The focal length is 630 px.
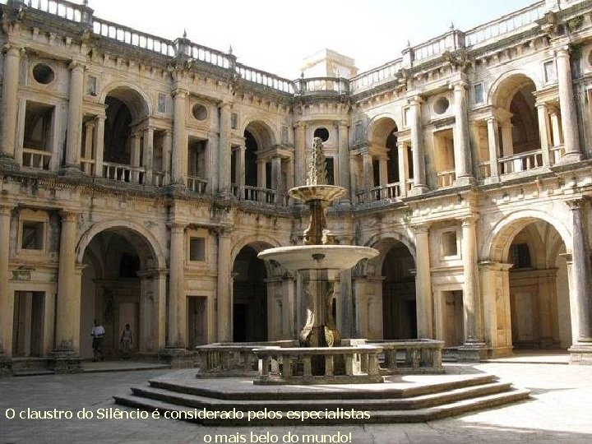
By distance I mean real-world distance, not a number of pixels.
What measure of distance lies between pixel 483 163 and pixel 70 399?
18351 millimetres

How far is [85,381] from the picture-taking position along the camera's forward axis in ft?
61.9

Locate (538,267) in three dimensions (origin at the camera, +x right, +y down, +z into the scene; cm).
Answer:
(1160, 219, 3019)

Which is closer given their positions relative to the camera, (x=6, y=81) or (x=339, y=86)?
(x=6, y=81)

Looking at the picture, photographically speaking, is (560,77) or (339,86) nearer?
(560,77)

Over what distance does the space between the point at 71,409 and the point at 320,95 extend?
21350 mm

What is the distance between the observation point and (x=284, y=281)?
30.1 m

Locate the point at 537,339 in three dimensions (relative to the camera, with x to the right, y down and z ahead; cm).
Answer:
(1147, 557, 2997)

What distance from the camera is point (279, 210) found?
2975cm

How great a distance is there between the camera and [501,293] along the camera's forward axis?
25.4 meters

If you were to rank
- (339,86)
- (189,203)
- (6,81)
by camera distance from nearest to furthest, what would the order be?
(6,81)
(189,203)
(339,86)

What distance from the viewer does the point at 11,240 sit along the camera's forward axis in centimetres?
2186

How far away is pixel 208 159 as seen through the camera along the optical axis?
91.4 feet

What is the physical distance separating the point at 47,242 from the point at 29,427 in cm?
1313

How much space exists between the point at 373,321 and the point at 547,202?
10.2 metres

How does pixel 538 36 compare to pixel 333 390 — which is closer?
pixel 333 390

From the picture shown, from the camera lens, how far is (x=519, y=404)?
12859 millimetres

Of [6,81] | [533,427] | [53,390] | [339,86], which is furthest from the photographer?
[339,86]

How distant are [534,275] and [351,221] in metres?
9.14

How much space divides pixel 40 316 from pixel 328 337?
12424 mm

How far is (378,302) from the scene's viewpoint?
1192 inches

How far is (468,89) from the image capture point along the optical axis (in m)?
26.6

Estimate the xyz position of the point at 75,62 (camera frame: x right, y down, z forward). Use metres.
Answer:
(-8.39, -6.05, 23.97)
